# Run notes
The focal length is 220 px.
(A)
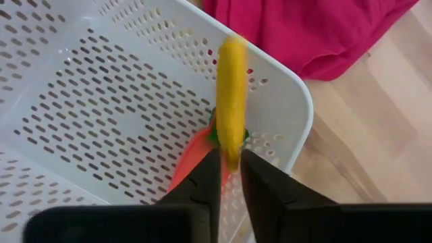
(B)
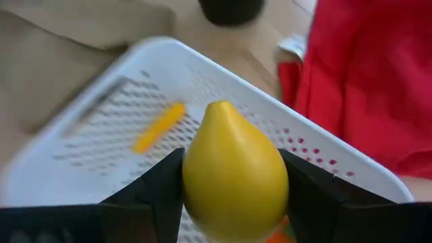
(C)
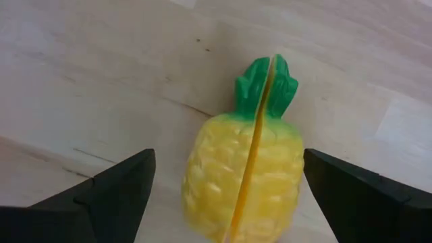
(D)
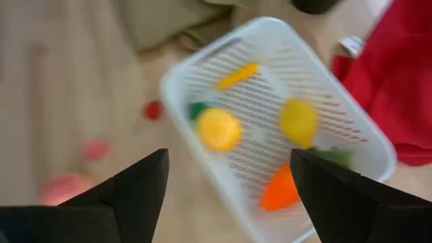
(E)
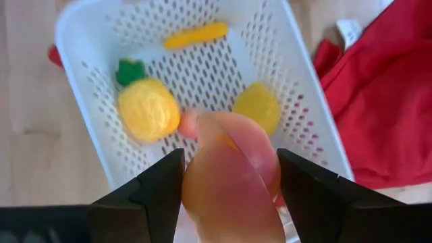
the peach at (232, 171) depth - 83 mm
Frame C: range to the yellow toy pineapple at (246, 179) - 77 mm
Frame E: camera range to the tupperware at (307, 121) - 174 mm
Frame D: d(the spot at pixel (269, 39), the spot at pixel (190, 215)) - 231 mm
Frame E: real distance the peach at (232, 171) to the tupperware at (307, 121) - 114 mm
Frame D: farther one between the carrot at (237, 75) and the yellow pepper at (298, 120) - the carrot
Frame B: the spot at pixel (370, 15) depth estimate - 215 mm
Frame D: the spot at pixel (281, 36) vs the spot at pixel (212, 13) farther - the spot at pixel (212, 13)
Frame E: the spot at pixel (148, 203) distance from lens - 61 mm
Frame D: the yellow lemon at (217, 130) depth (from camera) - 249 mm
